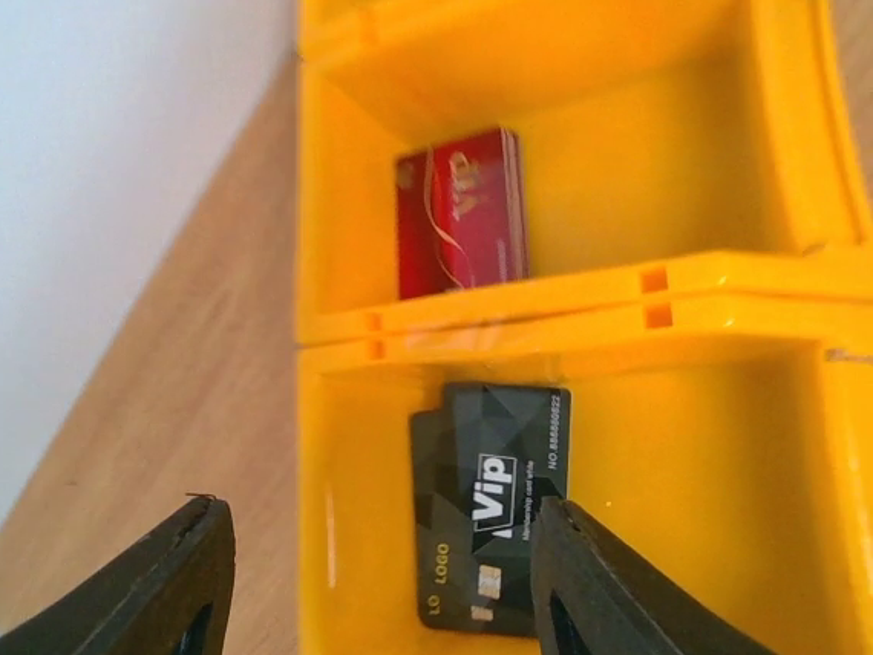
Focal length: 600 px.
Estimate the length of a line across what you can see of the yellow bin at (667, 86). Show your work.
Physical span ≈ 18.3 cm
Edges: (300, 150), (853, 150)
Span in pixels = 853 - 300 = 553 px
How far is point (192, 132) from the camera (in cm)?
35.7
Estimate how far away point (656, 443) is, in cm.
22.1
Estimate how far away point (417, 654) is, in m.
0.211
